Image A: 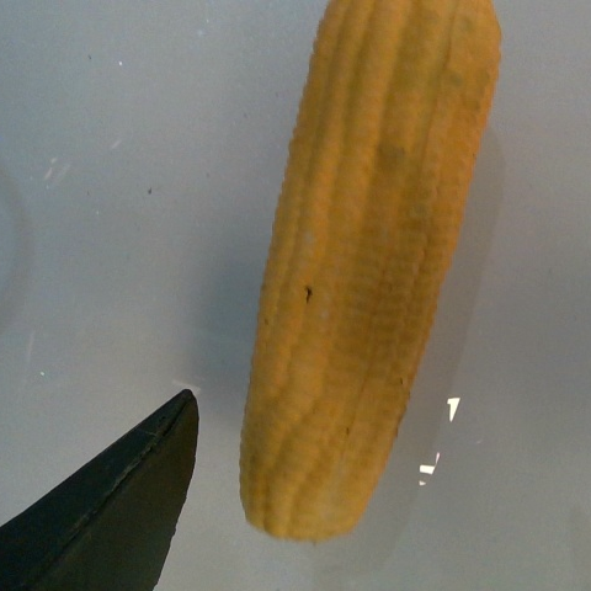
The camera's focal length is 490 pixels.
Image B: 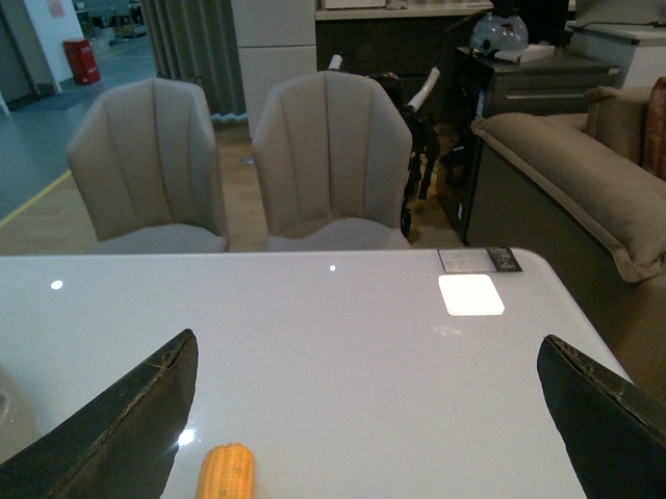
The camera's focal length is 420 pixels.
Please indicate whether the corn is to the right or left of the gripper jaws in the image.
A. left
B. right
A
